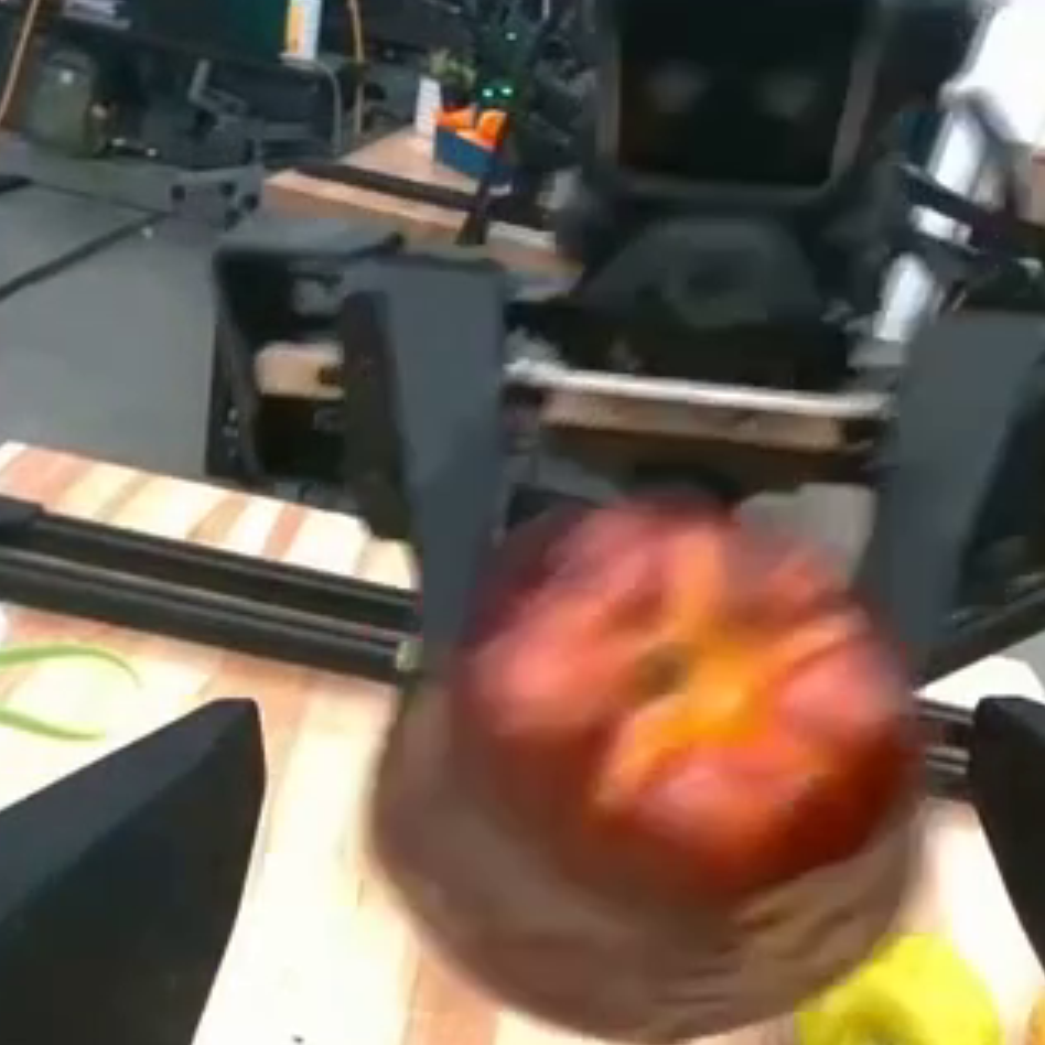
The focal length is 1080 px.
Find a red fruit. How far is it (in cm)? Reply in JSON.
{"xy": [649, 775], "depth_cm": 10.7}
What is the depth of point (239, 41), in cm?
363.9
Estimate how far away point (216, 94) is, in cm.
386.6
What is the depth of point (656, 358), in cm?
20.4
